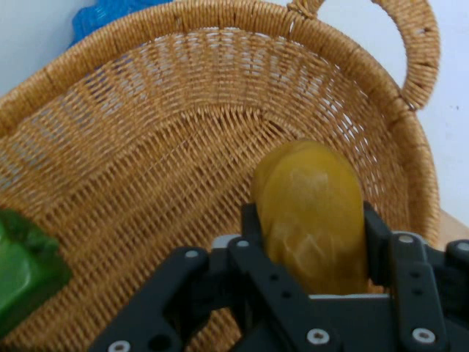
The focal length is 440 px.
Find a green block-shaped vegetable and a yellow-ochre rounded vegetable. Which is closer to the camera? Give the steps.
Green block-shaped vegetable: pixel (22, 268), depth ≈ 24.7 cm
Yellow-ochre rounded vegetable: pixel (314, 215), depth ≈ 16.2 cm
Depths: 16.2 < 24.7
Answer: yellow-ochre rounded vegetable
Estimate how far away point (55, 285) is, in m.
0.275
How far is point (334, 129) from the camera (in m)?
0.317
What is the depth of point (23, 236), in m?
0.268
